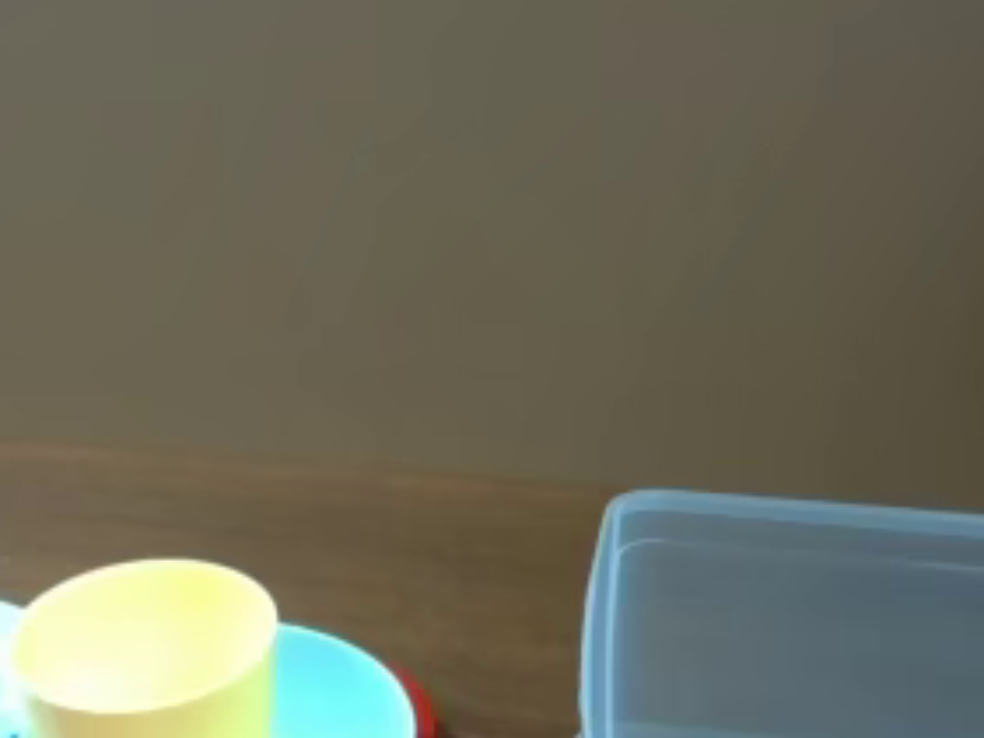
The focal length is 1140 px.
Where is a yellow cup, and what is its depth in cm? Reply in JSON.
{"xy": [145, 641], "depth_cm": 34.6}
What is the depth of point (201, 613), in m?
0.343
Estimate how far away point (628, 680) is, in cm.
38.6
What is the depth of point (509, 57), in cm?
54.5
